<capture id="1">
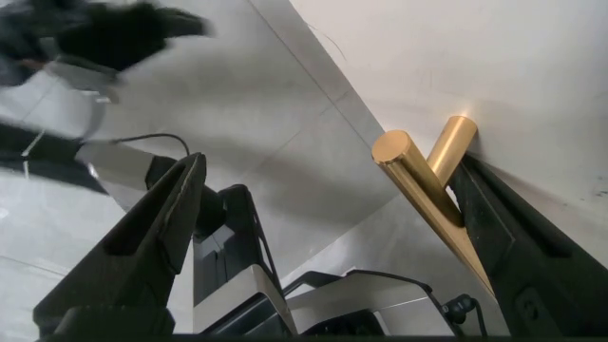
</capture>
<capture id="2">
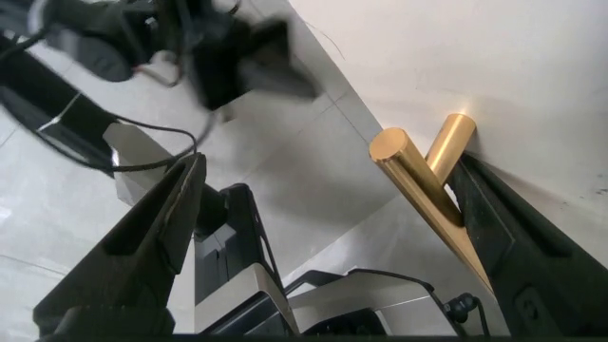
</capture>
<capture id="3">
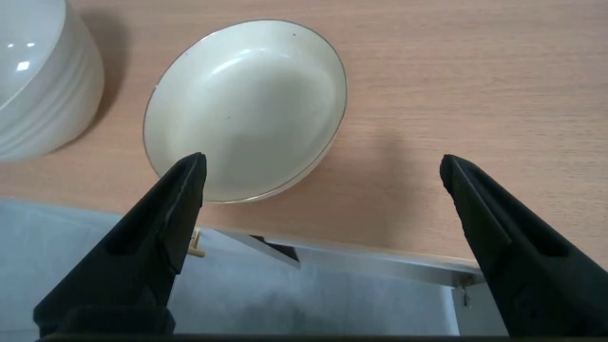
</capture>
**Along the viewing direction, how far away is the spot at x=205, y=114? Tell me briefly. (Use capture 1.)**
0.632 metres, roughly.

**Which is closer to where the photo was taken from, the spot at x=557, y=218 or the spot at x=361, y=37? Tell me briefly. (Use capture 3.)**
Should be the spot at x=557, y=218.

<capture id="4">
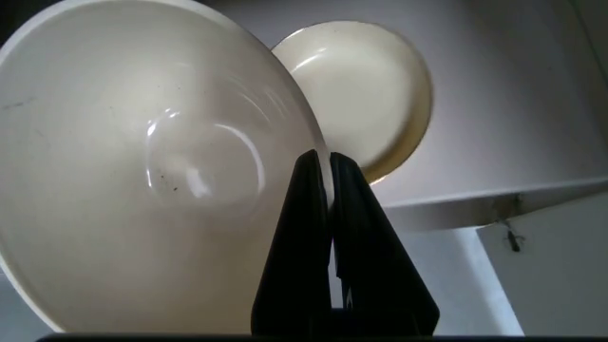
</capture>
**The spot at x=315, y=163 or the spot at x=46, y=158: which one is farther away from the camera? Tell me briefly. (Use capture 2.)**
The spot at x=315, y=163 sits farther back.

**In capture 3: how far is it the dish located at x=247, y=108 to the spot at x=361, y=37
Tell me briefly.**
Estimated: 0.109 metres.

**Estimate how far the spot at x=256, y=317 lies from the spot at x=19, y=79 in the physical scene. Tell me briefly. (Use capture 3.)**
~0.842 metres

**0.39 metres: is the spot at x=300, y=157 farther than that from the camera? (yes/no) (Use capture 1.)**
Yes

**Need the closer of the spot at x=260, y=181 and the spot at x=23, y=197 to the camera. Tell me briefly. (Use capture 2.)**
That would be the spot at x=23, y=197.

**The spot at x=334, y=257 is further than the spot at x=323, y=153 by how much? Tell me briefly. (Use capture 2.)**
0.195 metres.

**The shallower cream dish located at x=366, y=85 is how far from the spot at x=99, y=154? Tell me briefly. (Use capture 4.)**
Roughly 0.202 metres in a straight line.

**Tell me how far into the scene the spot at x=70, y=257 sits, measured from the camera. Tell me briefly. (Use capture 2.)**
The spot at x=70, y=257 sits about 0.671 metres away.

